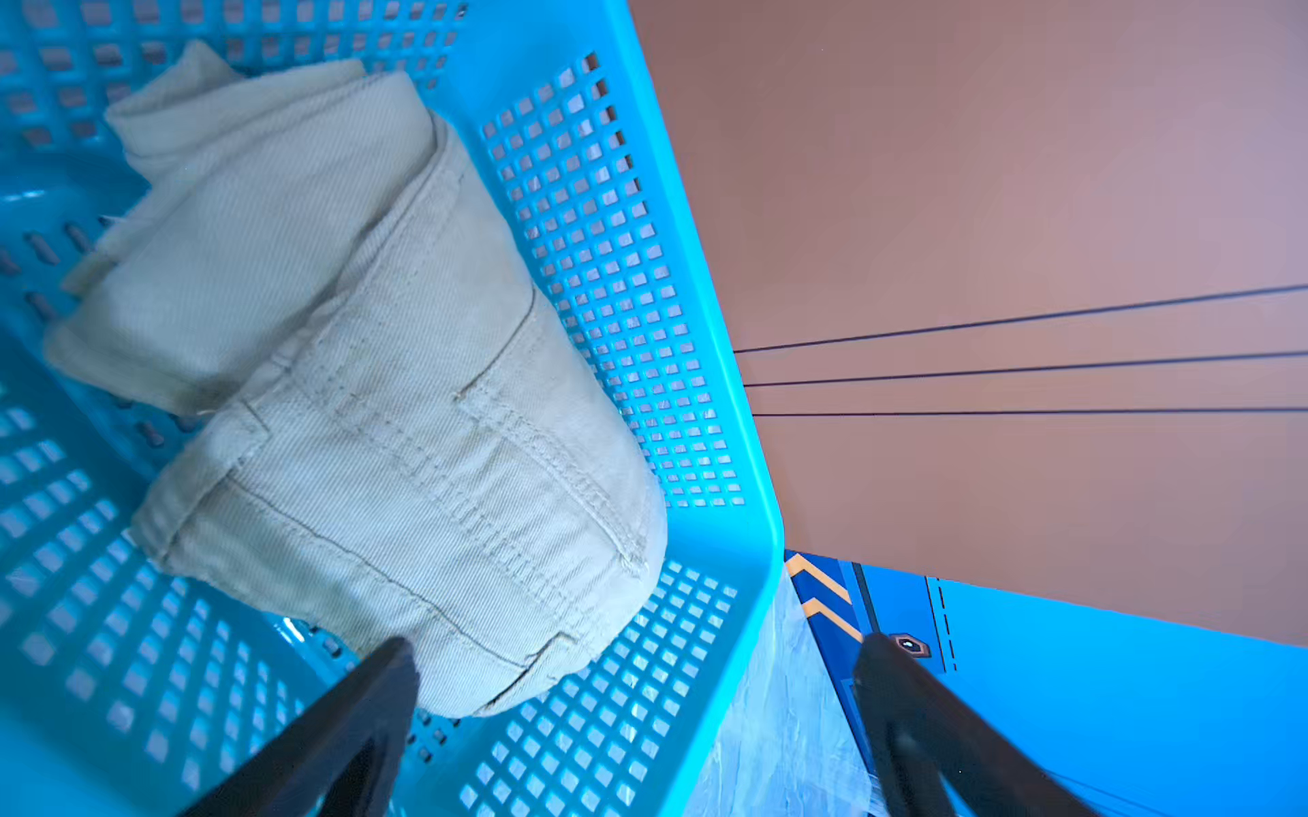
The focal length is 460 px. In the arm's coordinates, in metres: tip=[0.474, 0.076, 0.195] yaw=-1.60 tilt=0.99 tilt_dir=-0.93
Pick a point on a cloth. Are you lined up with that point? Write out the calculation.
Cloth: pixel (415, 486)
Spot straight below the gripper: (395, 561)
Error right in the picture ≈ 0.001 m
Error up in the picture ≈ 0.027 m
Picture right, in the arm's axes = (cos(yaw), sin(yaw)) = (cos(-1.60), sin(-1.60)) = (-0.029, -1.000)
Picture up, in the arm's axes = (-sin(yaw), cos(yaw)) = (1.000, -0.029)
Move = error right × picture right + error up × picture up = 0.001 × (-0.029, -1.000) + 0.027 × (1.000, -0.029) = (0.027, -0.002) m
Goal = tip + move = (0.474, 0.076) + (0.027, -0.002) = (0.501, 0.074) m
Length of the move = √(0.027² + (-0.002)²) = 0.027 m
Lined up (within 0.02 m)? 0.027 ≥ 0.02, so no
